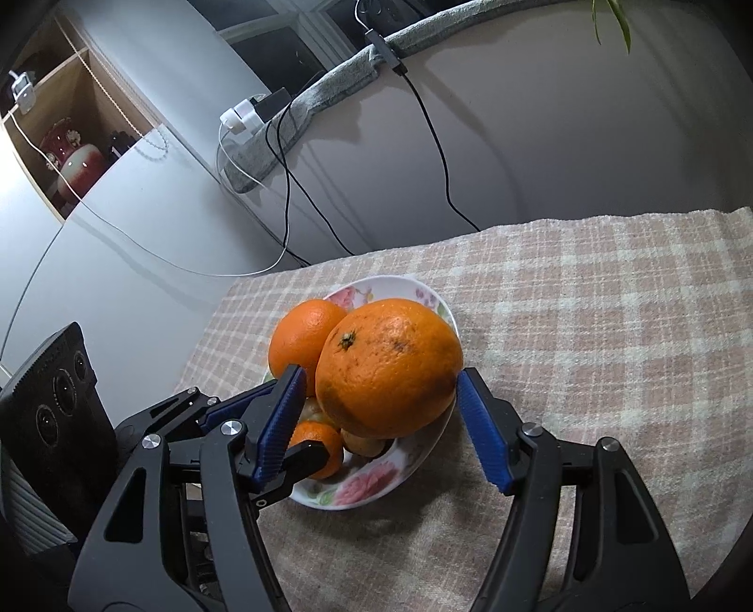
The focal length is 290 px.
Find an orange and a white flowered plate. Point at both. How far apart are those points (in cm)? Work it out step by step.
Orange: pixel (390, 362), depth ≈ 11.3 cm
White flowered plate: pixel (362, 481), depth ≈ 14.3 cm
Offset across the image ≈ 8.1 cm
Depth offset = 14.3 - 11.3 = 3.0 cm
Straight-line distance = sqrt(offset across the image^2 + depth offset^2) = sqrt(8.1^2 + 3.0^2) = 8.6 cm
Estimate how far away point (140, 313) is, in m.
0.423
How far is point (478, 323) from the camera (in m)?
0.196
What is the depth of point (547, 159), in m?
0.288
